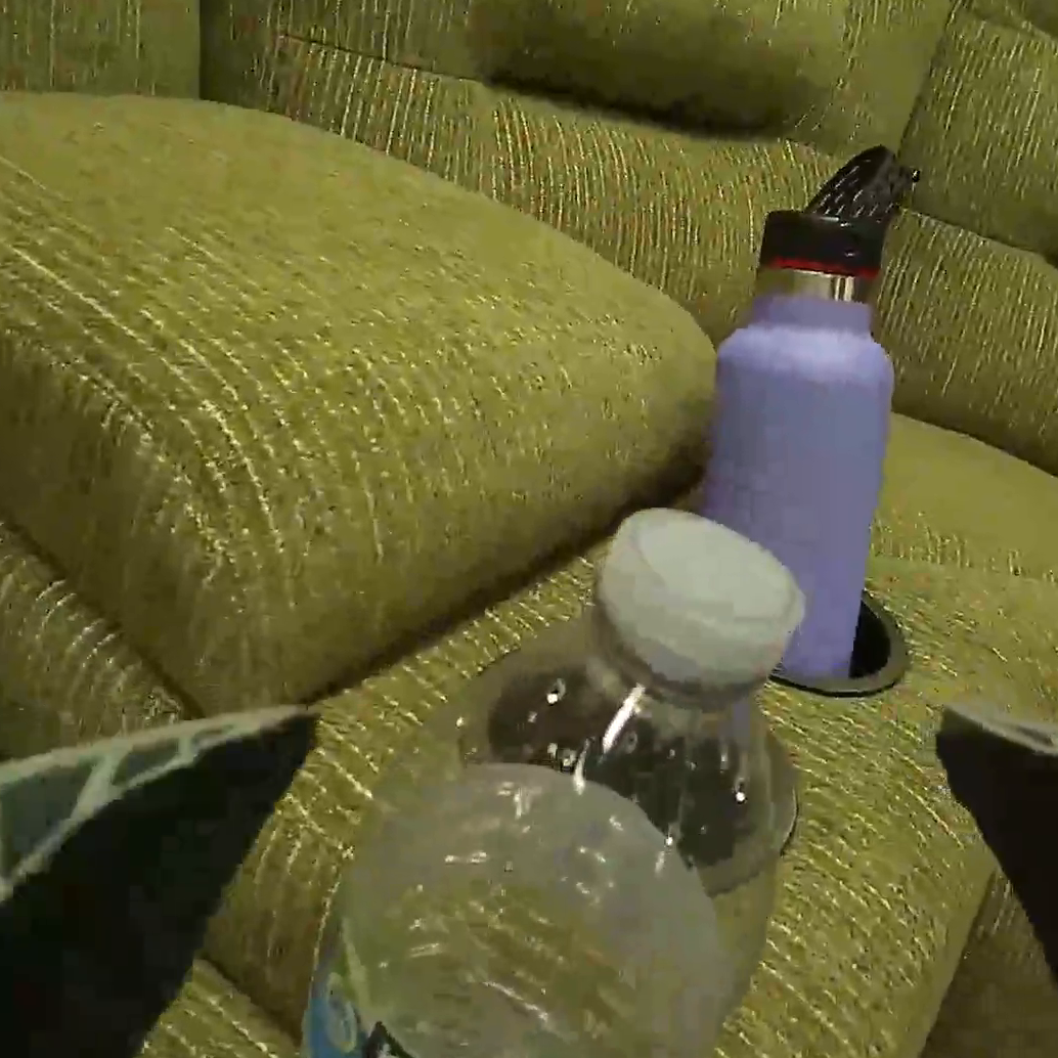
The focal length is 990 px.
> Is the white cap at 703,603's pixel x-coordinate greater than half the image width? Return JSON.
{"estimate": "yes"}
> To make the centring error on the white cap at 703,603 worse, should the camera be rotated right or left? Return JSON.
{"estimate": "left"}
